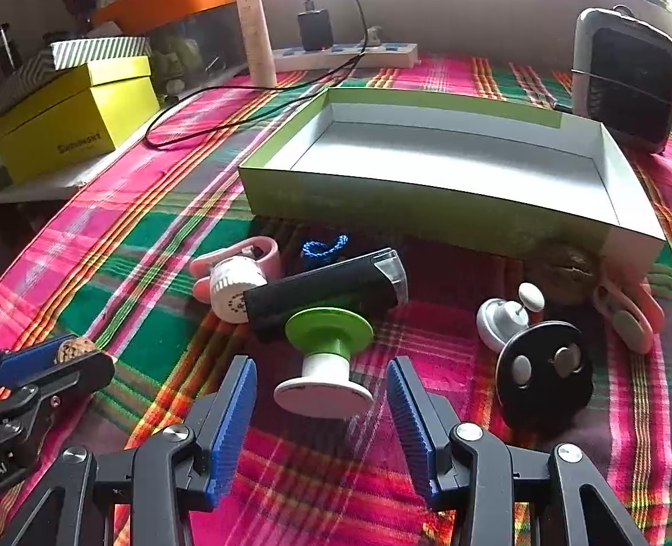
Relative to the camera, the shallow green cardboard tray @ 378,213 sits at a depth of 18.1 centimeters.
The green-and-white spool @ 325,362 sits 11.5 centimeters from the camera.
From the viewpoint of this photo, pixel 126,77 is 37.3 centimeters away.
